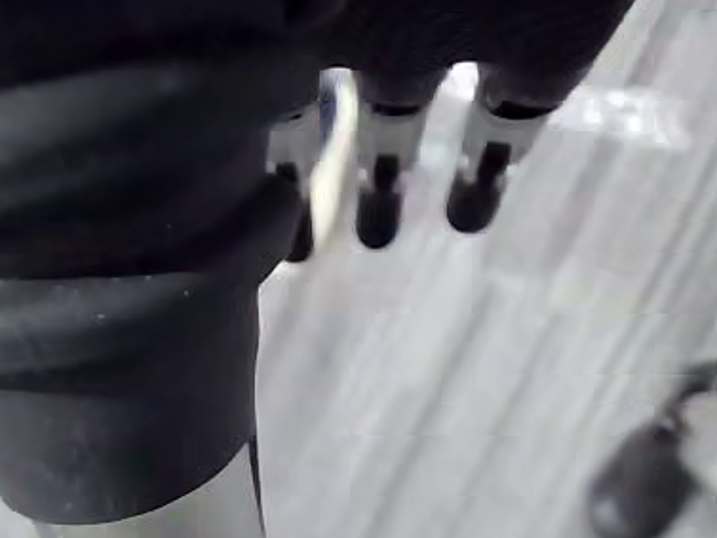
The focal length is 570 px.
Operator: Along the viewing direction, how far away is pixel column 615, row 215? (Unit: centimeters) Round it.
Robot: 62 cm
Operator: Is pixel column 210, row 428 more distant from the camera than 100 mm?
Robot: no
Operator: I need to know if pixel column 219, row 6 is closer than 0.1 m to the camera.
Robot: yes
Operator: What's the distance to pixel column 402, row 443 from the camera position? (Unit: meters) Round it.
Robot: 0.63 m
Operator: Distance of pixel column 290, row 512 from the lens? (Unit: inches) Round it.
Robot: 26 in
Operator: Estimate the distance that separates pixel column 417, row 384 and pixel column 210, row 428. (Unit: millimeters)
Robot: 587 mm
